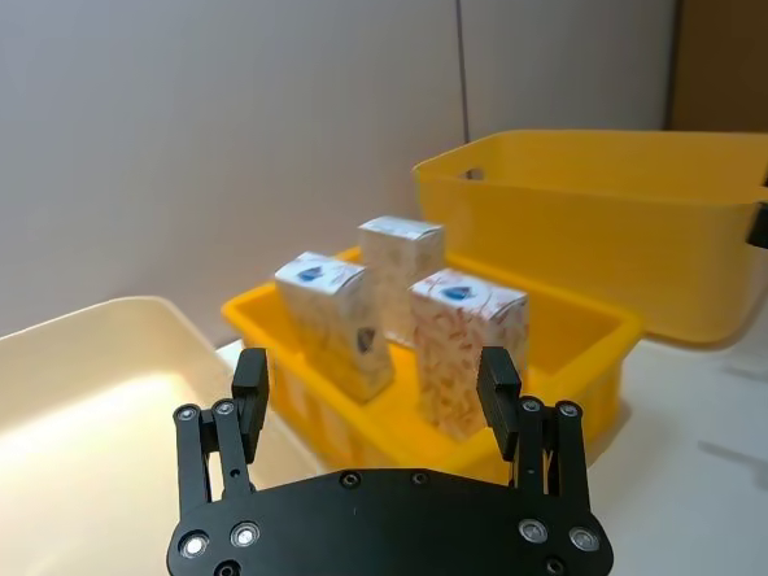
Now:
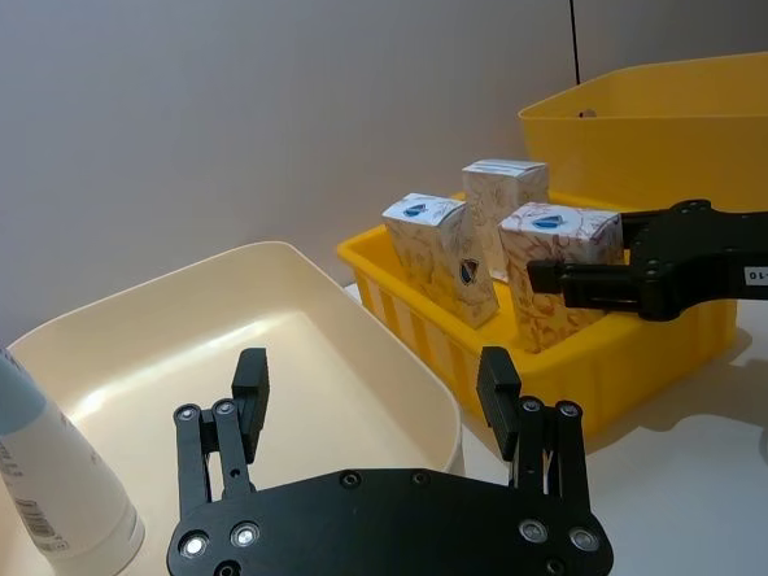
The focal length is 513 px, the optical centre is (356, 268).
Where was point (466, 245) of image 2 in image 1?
[363, 313]
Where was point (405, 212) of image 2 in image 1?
[299, 275]
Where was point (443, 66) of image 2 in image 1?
[340, 117]
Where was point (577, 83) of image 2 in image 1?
[467, 142]
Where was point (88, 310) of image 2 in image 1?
out of view
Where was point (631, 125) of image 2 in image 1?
[521, 192]
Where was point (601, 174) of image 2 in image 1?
[492, 236]
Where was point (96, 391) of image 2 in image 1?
out of view
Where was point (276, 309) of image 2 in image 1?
[149, 372]
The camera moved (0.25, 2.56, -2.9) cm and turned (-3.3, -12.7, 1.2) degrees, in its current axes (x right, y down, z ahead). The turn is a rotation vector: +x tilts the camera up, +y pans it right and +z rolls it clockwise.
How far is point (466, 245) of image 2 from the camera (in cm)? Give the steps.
Match in image 1: (363, 313)
Lens distortion: small
Corrected for the turn = (363, 313) rotated by (3.3, 12.7, -1.2) degrees = (479, 283)
Parallax in y = 283 - 245 = 38 px
Pixels from centre = 283 - 268 = 15 px
Depth = (focal length * move down - pixels from centre * move ahead) / parallax = (513 * 2.56 - 15 * (-2.9)) / 38 = (1313.28 - (-43.5)) / 38 = 1356.78 / 38 = 35.7 cm
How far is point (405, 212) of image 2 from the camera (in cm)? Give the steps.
Match in image 1: (299, 275)
Lens distortion: small
Corrected for the turn = (299, 275) rotated by (3.3, 12.7, -1.2) degrees = (413, 245)
Parallax in y = 245 - 212 = 33 px
Pixels from centre = 245 - 268 = -23 px
Depth = (focal length * move down - pixels from centre * move ahead) / parallax = (513 * 2.56 - (-23) * (-2.9)) / 33 = (1313.28 - 66.7) / 33 = 1246.58 / 33 = 37.8 cm
